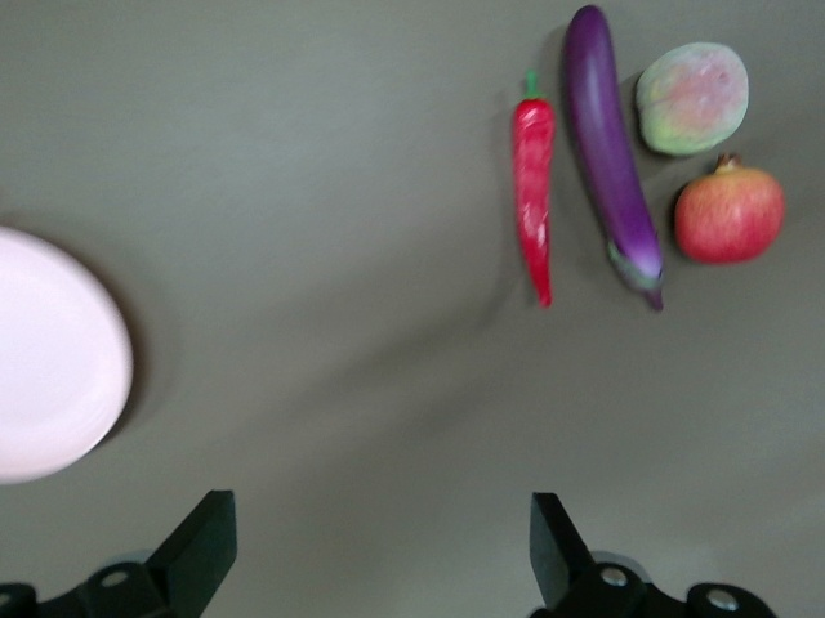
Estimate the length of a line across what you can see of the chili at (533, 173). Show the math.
Actual size ≈ 16.8 cm
Endpoints: (533, 74), (533, 287)
Size in pixels = 287 - 74 = 213 px
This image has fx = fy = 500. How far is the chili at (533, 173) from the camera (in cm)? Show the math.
Distance from the camera = focal length * actual size / size in pixels = 500 * 16.8 / 213 = 39.4 cm
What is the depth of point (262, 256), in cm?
40.5
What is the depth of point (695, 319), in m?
0.460
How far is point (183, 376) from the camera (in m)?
0.420
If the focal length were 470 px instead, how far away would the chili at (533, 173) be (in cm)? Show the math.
Distance from the camera = focal length * actual size / size in pixels = 470 * 16.8 / 213 = 37.1 cm
